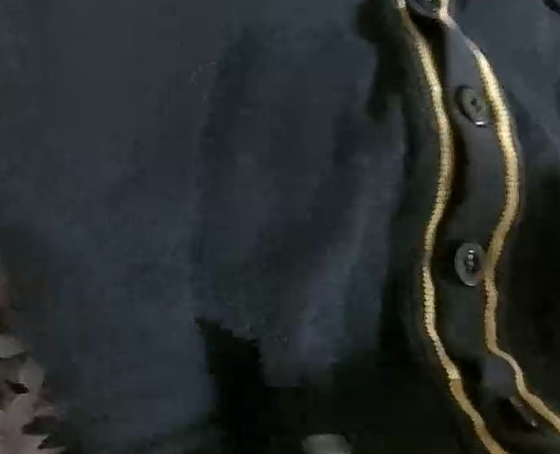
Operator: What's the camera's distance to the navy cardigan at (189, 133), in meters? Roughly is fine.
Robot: 0.12
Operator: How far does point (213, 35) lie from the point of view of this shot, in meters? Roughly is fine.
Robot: 0.13
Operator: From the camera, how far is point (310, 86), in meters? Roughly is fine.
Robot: 0.14
